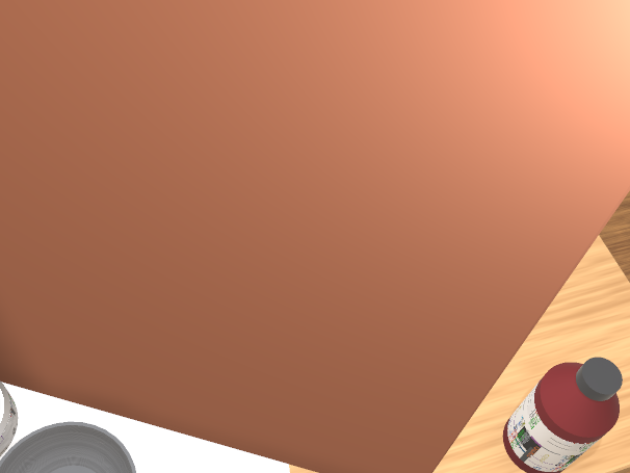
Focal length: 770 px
Not the pixel distance, the real one: how far is the bottle at (563, 416) from point (447, 33)? -> 42.1 centimeters
I need to know which of the bottle at (563, 416) and point (1, 260) is farther from the camera. -> The bottle at (563, 416)
Based on this photo, what's the distance between point (436, 460) and point (1, 260)? -> 33.9 centimeters
